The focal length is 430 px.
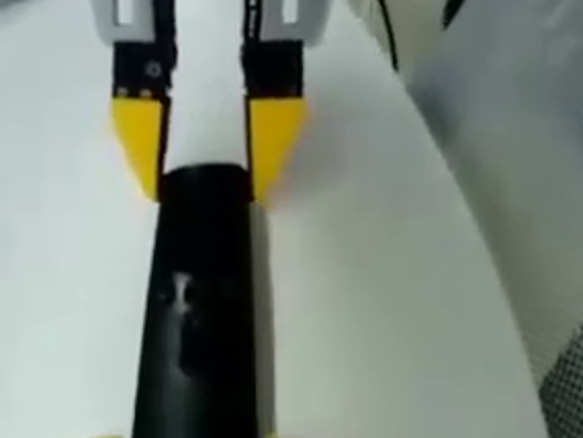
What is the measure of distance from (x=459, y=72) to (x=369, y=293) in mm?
180

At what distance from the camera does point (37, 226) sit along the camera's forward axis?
0.179m

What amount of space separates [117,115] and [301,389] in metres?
0.120

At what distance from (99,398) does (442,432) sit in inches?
4.68

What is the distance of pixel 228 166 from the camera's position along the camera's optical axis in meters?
0.171

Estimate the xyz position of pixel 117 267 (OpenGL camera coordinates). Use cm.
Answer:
(-7.1, -2.0, -16.7)

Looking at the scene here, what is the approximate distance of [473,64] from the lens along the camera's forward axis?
0.257 meters

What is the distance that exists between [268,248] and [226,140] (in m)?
0.078

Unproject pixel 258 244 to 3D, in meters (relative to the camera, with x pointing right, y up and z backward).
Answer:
(-0.014, -0.011, -0.182)

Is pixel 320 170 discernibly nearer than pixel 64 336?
No

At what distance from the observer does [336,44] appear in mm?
331

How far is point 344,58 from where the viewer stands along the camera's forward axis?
31.2cm

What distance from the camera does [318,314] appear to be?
0.526 ft

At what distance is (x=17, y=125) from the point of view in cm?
23.8

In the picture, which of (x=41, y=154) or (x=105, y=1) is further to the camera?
(x=41, y=154)

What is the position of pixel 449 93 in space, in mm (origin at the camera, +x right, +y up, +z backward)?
(111, 84, -277)

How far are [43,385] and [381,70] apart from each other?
0.286m

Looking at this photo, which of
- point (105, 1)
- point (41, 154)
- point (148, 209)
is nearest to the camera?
point (105, 1)

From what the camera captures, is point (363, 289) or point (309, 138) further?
point (309, 138)

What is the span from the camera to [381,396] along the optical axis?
13.9 centimetres

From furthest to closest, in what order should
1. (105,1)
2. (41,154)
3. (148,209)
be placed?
(41,154)
(148,209)
(105,1)

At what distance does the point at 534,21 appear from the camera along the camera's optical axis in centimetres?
21.5

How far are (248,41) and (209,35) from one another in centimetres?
21.1
